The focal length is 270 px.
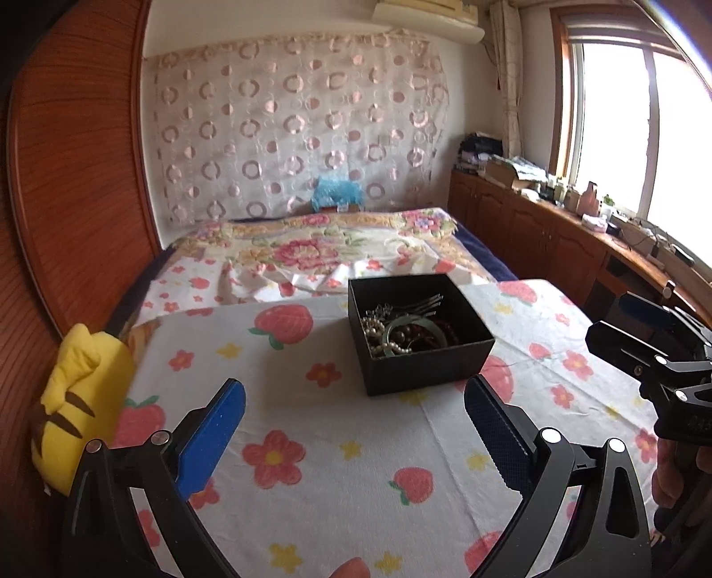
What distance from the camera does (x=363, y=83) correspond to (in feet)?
4.994

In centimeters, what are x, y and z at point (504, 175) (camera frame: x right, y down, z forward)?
(98.3, -83.9, 147.1)

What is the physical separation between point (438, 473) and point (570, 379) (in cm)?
21.8

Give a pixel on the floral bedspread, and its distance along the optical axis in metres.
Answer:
(311, 254), 1.106 metres

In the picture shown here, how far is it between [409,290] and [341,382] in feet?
0.471

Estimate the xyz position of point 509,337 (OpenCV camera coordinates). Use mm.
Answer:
(205, 47, 321)

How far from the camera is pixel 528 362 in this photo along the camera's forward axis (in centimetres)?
28.5

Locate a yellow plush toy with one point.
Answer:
[75, 400]

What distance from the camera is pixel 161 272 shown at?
83.8cm

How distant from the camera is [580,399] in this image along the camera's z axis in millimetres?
231

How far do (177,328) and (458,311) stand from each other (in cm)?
36.7

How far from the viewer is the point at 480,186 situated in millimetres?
1739

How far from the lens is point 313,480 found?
18.4cm

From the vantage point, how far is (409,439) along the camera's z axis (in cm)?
21.7

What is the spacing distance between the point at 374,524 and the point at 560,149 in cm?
220.5

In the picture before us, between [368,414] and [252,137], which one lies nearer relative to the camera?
[368,414]

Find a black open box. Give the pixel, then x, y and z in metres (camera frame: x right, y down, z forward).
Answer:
[427, 356], at (0.063, 0.047, 0.231)

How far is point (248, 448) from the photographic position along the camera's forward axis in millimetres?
202

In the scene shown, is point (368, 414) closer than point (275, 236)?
Yes

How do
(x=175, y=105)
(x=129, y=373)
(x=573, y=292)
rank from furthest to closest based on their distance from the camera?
(x=175, y=105), (x=573, y=292), (x=129, y=373)
